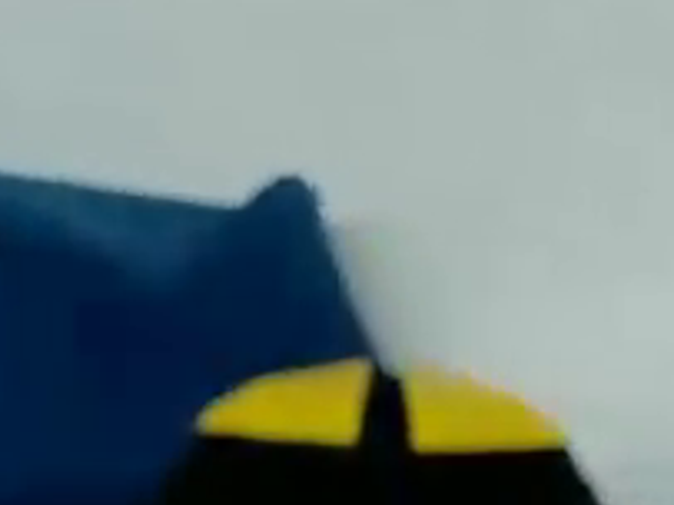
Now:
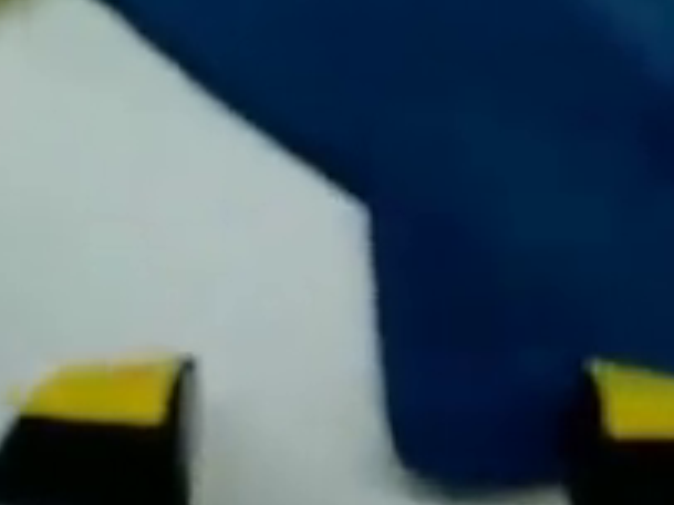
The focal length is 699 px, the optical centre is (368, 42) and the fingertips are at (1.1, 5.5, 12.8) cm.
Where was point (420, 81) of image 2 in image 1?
[37, 417]
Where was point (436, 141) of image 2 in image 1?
[67, 458]
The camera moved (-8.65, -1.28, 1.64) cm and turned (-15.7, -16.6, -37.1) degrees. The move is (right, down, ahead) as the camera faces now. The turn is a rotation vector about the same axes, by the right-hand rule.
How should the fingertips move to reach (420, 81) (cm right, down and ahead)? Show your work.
Match in image 1: (37, 417)
Lens distortion: too large to triangulate
Depth by eye ≈ 17.4 cm
Right of the camera = (x - centre x) × depth / focal length = (420 - 368) × 17.4 / 699 = 1.3 cm
Down from the camera = (y - centre y) × depth / focal length = (81 - 42) × 17.4 / 699 = 1.0 cm
From the fingertips = (right, down, depth) - fingertips = (1.3, 1.0, 17.4) - (1.1, 5.5, 12.8) = (0.2, -4.5, 4.6) cm
If I closed now, would that point be between the fingertips? no
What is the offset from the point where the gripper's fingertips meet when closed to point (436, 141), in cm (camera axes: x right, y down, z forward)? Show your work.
Match in image 1: (67, 458)
Lens distortion: too large to triangulate
Depth by eye ≈ 16.2 cm
Right of the camera = (x - centre x) × depth / focal length = (436 - 368) × 16.2 / 699 = 1.6 cm
Down from the camera = (y - centre y) × depth / focal length = (141 - 42) × 16.2 / 699 = 2.3 cm
From the fingertips = (right, down, depth) - fingertips = (1.6, 2.3, 16.2) - (1.1, 5.5, 12.8) = (0.5, -3.2, 3.4) cm
If I closed now, would that point be between the fingertips? no
